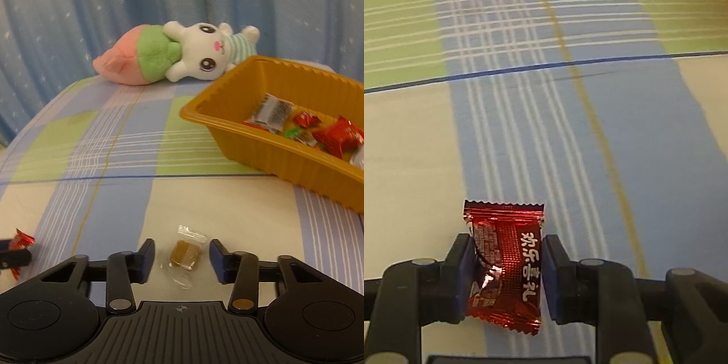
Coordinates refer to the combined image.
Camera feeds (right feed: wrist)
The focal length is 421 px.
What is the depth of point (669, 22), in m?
0.28
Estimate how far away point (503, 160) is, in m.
0.22
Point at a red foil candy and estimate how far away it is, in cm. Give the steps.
Pixel: (504, 264)
Edge pixels: (501, 326), (504, 203)
Size in pixels = sqrt((504 - 501)**2 + (326 - 203)**2) = 123 px
True size ~ 4.8 cm
Depth = focal length * true size / size in pixels = 421 * 4.8 / 123 = 16.4 cm
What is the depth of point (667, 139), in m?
0.23
